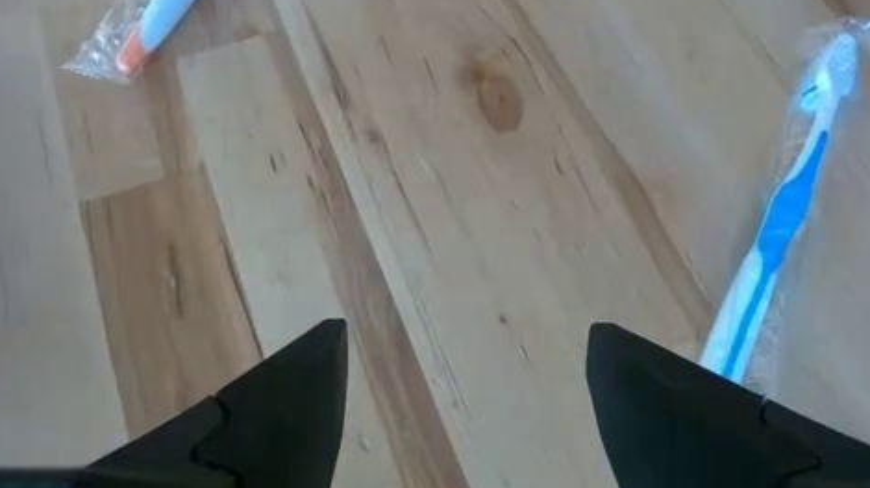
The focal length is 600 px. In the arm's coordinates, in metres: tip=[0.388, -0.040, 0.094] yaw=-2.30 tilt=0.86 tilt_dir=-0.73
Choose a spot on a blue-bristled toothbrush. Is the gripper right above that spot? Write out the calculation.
Blue-bristled toothbrush: at (828, 82)
Spot straight below the gripper: (448, 448)
Gap right in the image ≈ 0.145 m
Gap up in the image ≈ 0.130 m
Image right, in the arm's axes = (cos(yaw), sin(yaw)) = (cos(-2.30), sin(-2.30)) = (-0.666, -0.746)
Image up, in the arm's axes = (-sin(yaw), cos(yaw)) = (0.746, -0.666)
Move = gap right × image right + gap up × image up = 0.145 × (-0.666, -0.746) + 0.130 × (0.746, -0.666) = (0.000, -0.195) m
Goal = tip + move = (0.388, -0.040) + (0.000, -0.195) = (0.388, -0.235) m
Distance to move = √(0.000² + (-0.195)²) = 0.195 m
Lined up (within 0.02 m)? 0.195 ≥ 0.02, so no
